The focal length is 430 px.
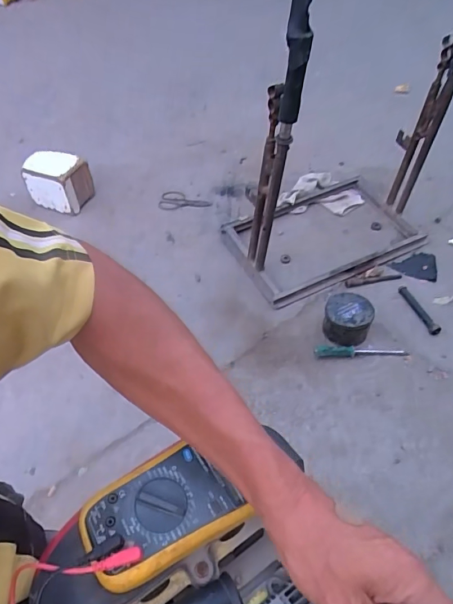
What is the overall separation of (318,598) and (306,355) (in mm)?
923

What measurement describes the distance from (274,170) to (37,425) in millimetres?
869

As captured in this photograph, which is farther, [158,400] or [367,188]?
[367,188]

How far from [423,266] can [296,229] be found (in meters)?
0.399

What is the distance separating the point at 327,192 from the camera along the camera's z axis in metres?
1.566

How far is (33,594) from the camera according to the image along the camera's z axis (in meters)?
0.353

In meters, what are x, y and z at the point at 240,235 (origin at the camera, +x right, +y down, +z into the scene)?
(0.040, -0.214, 1.433)

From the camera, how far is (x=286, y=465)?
0.301 meters

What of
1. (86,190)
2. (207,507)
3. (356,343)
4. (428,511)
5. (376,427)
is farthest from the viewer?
(86,190)

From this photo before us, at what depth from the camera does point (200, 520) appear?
35.1cm

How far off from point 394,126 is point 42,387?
5.407ft

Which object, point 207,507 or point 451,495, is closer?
point 207,507

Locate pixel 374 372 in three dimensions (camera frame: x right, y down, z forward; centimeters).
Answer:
(37.8, 18.6, 114.4)

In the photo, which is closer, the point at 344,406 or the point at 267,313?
the point at 344,406

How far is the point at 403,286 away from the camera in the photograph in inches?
51.53

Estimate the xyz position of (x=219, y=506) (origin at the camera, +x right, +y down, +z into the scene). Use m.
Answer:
(-0.006, 0.174, 0.358)

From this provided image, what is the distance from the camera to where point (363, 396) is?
1102 mm

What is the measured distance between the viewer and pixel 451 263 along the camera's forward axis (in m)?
1.370

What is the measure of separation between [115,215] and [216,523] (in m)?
1.401

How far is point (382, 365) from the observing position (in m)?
1.159

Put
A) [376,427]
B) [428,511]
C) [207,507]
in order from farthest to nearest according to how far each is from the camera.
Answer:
[376,427], [428,511], [207,507]

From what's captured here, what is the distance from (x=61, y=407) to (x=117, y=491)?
2.532 feet

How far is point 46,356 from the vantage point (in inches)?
41.20
